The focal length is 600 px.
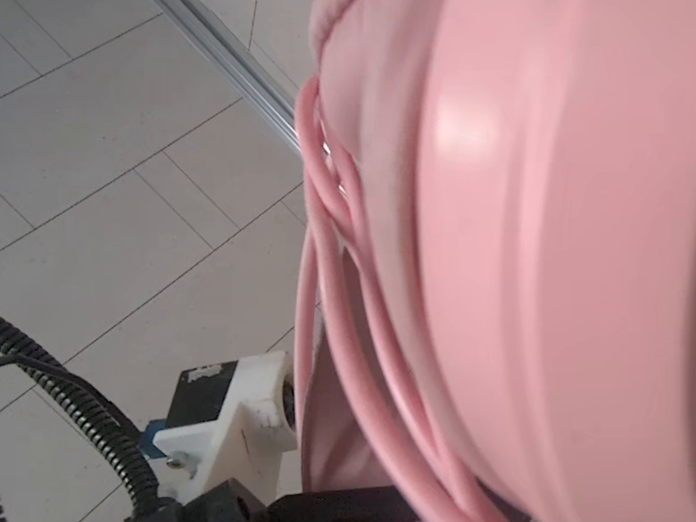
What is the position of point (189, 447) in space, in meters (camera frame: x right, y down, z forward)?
(-0.054, 0.065, 0.242)

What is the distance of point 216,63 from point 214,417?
659 millimetres

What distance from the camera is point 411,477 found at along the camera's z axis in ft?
0.271

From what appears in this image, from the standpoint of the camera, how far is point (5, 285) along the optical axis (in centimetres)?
69.4

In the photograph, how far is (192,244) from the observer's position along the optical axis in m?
0.744

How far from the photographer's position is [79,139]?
76.4cm

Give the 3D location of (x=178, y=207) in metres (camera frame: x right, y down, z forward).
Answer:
(-0.174, -0.052, 0.756)

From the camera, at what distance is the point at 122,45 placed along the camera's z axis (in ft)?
2.675

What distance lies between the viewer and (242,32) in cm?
80.0

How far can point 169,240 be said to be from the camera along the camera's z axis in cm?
74.1

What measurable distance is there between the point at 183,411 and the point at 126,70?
636 millimetres

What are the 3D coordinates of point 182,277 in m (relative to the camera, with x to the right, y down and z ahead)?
(-0.165, 0.020, 0.728)

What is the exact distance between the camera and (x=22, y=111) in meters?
0.763

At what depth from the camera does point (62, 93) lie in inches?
30.67

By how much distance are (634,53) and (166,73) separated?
824 millimetres

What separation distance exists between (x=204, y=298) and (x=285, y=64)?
0.896 ft
